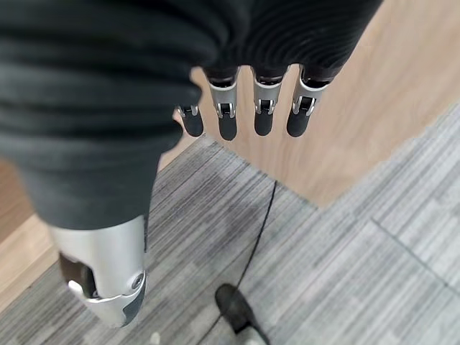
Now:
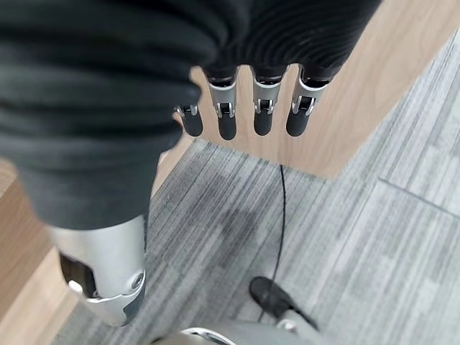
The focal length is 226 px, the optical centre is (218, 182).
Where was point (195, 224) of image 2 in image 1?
[182, 217]
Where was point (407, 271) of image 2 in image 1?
[373, 317]
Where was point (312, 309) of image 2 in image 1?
[270, 329]
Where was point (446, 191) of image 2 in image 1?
[436, 249]
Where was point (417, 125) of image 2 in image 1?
[426, 176]
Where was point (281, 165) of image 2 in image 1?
[279, 181]
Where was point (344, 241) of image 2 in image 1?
[320, 271]
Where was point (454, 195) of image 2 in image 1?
[443, 256]
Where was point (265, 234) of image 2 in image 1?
[246, 244]
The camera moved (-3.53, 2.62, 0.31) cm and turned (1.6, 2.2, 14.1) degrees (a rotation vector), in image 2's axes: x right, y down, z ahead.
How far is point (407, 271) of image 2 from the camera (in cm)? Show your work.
In image 1: (373, 317)
Lens distortion: small
Corrected for the turn = (373, 317) rotated by (-1.6, -2.2, -14.1) degrees = (391, 281)
Shift in x = 391 - 407 = -16 px
Pixels from centre = 391 - 218 = 173 px
Depth = (focal length * move right - pixels from centre * move ahead) / shift = (226 * (-3.53) - 173 * 0.31) / (-16) = (-797.78 - 53.63) / (-16) = -851.41 / (-16) = 53.2 cm
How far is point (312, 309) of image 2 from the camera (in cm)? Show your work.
In image 1: (270, 329)
Lens distortion: small
Corrected for the turn = (270, 329) rotated by (-1.6, -2.2, -14.1) degrees = (297, 320)
Shift in x = 297 - 312 = -15 px
Pixels from centre = 297 - 218 = 79 px
Depth = (focal length * move right - pixels from centre * move ahead) / shift = (226 * (-3.53) - 79 * 0.31) / (-15) = (-797.78 - 24.49) / (-15) = -822.27 / (-15) = 54.8 cm
